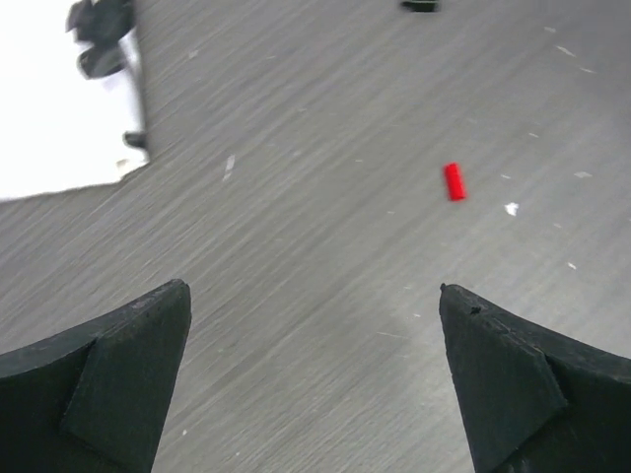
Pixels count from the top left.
**Question:** is the point at (307, 401) closer than 70 centimetres to the camera
(Y/N)
**Answer:** Y

**Question:** Compare the point at (533, 429) with the point at (356, 359): which one is closer to the camera?
**Answer:** the point at (533, 429)

**Question:** Determine whether the point at (419, 283) is positioned at a distance of less than 50 centimetres from the camera. (Y/N)
**Answer:** Y

**Question:** How far back from the lens is the point at (248, 423)?
**Answer:** 32.9 centimetres

**Question:** depth from camera for the point at (528, 74)
**Answer:** 36.5 centimetres

